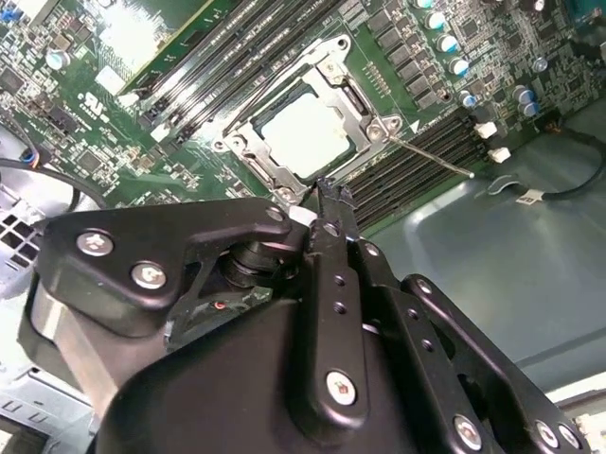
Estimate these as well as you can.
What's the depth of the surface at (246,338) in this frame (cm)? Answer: 7.2
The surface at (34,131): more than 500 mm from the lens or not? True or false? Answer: False.
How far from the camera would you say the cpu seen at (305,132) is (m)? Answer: 0.223
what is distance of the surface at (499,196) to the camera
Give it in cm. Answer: 22.7
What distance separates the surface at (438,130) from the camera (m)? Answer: 0.228
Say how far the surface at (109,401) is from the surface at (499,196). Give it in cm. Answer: 23.0
